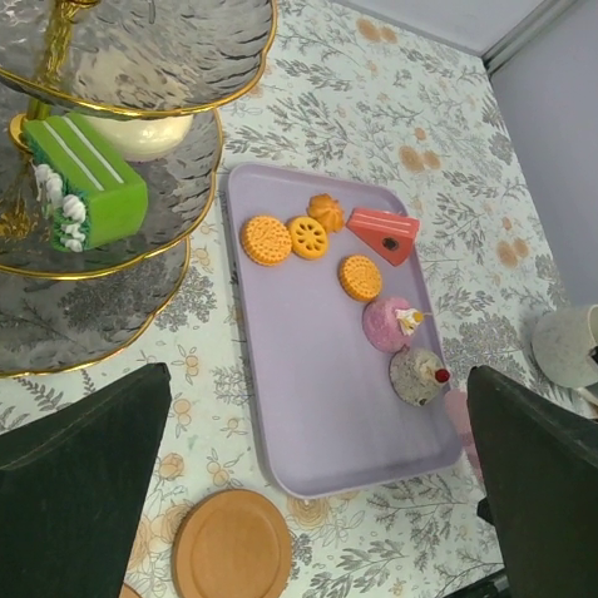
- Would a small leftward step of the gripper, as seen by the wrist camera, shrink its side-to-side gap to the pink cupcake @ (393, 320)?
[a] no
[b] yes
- a
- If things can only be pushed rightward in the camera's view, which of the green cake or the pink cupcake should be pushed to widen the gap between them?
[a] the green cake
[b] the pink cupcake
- b
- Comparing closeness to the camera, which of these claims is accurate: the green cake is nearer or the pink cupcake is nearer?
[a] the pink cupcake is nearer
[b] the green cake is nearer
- b
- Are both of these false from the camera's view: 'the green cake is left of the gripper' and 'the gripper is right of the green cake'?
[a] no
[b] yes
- a
